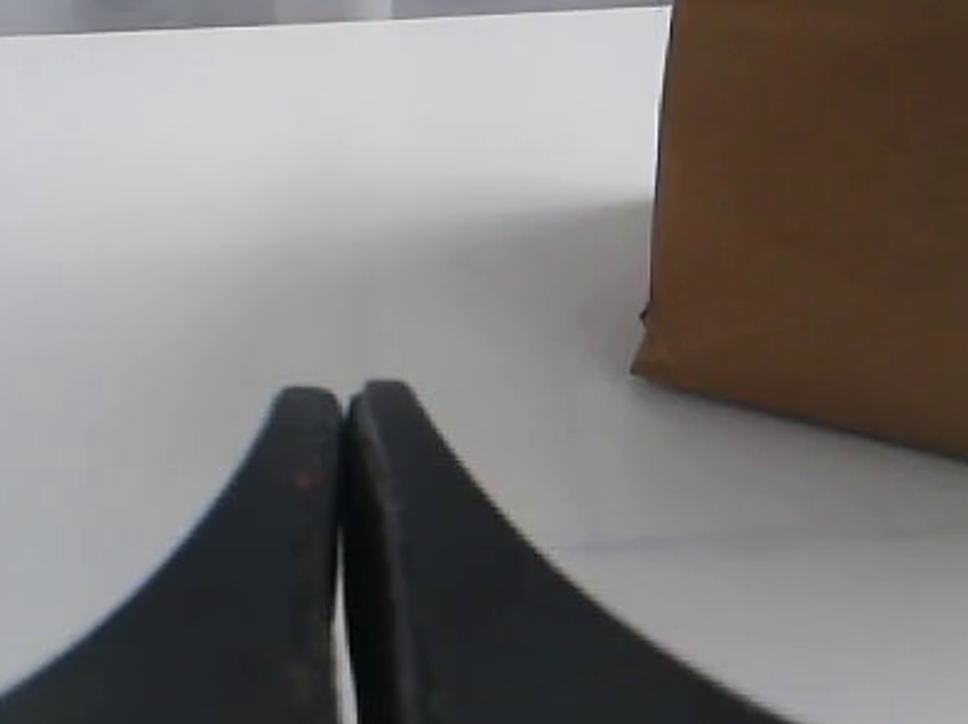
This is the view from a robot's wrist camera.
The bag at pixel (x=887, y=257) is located 26.2 centimeters from the end effector's fingertips.
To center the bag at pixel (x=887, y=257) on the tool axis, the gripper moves 15.0 centimeters right and 6.1 centimeters down.
